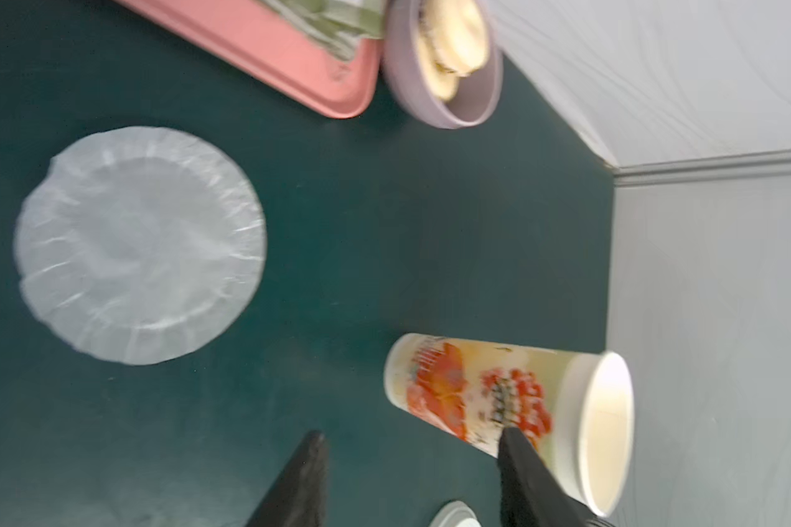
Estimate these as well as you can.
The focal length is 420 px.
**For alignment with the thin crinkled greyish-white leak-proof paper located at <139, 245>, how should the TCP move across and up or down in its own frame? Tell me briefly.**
The gripper should go 14.5 centimetres left and 2.1 centimetres down.

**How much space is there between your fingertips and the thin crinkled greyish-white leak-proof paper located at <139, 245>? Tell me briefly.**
I estimate 19.7 centimetres.

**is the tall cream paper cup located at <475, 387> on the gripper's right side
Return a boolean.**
true

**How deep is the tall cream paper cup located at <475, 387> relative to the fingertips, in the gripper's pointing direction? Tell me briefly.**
14.1 centimetres along the approach axis.

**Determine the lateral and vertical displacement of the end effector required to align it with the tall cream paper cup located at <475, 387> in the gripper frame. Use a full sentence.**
It's 4.1 centimetres right and 12.9 centimetres down in the gripper's frame.

